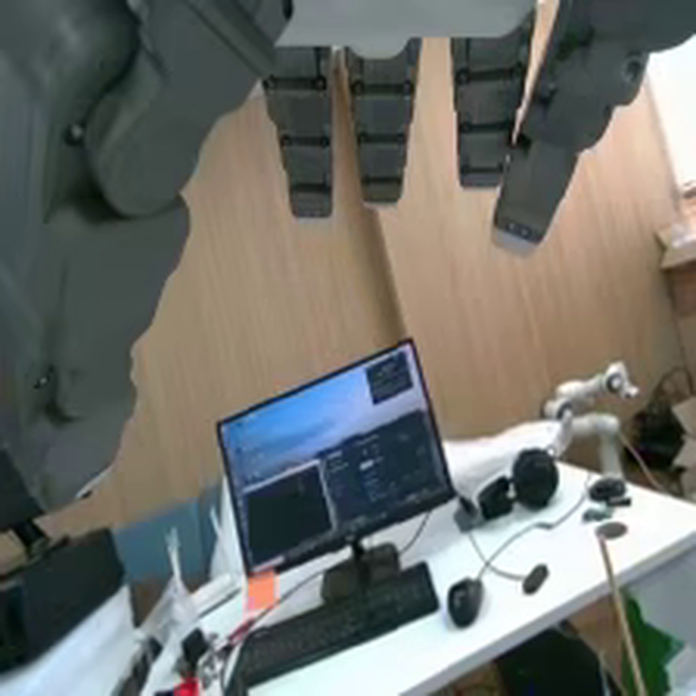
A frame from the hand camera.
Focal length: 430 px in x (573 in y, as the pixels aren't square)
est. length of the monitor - 20.6 inches
